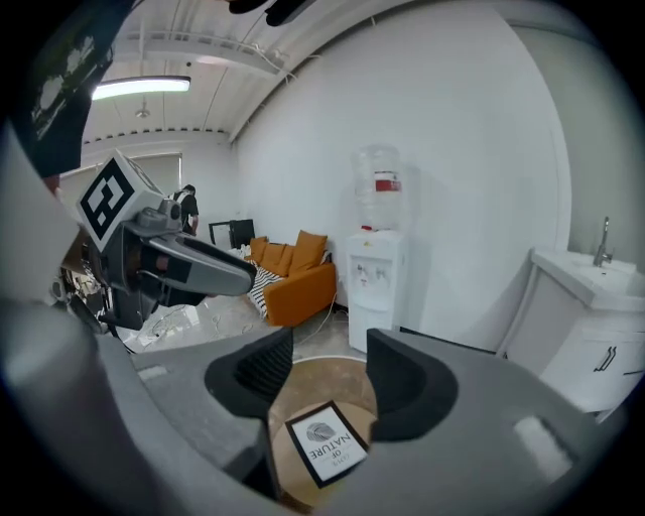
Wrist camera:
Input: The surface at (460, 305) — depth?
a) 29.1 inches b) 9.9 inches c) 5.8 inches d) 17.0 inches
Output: a
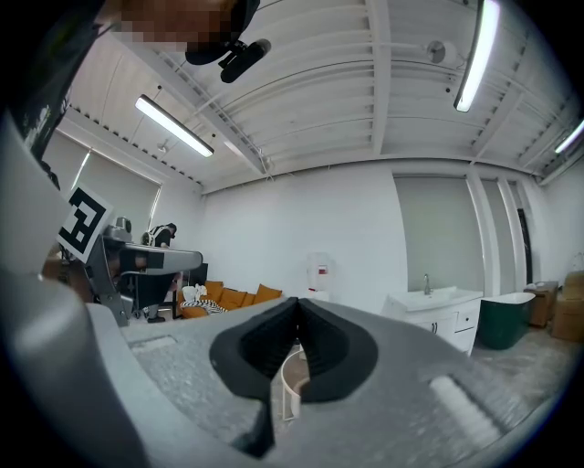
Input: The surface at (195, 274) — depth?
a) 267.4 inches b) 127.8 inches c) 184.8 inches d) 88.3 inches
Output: d
